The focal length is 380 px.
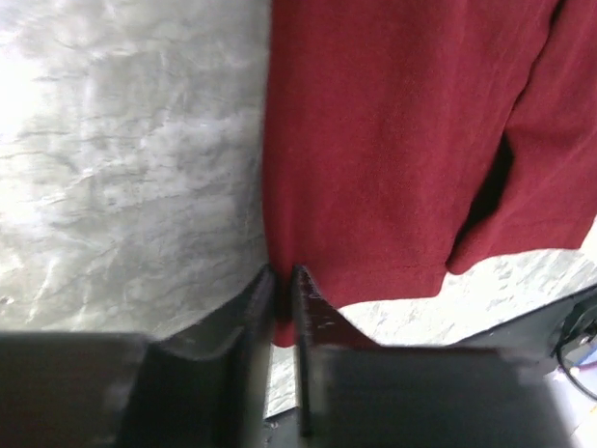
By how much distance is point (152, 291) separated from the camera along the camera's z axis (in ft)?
0.429

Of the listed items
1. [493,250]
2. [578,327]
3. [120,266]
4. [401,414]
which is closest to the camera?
[401,414]

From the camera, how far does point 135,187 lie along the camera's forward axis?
0.110 meters

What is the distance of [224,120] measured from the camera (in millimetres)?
111

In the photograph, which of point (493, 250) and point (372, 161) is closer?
point (372, 161)

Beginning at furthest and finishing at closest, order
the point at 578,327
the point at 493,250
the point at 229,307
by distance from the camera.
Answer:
the point at 578,327
the point at 493,250
the point at 229,307

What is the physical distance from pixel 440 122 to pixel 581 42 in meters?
0.072

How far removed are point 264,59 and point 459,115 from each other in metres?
0.083

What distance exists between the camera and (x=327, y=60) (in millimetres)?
113

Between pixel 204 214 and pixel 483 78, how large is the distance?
0.116 metres

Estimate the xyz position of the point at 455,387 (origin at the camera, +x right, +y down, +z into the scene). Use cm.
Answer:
(1.3, 1.3, 3.1)

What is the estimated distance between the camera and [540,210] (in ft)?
0.698

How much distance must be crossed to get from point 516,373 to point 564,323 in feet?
1.345

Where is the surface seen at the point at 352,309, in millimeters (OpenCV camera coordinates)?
(27, 43, 189)

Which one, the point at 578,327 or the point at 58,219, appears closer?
the point at 58,219

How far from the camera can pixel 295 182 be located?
13.1cm

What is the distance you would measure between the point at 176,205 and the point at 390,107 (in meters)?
0.079

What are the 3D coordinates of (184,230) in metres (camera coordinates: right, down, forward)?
(-0.037, 0.002, 0.124)

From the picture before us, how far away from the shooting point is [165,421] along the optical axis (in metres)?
0.038

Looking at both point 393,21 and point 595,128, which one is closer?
point 393,21

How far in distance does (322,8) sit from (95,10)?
0.057m

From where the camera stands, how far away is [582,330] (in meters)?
0.369

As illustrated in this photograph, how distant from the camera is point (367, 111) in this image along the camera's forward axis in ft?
0.421
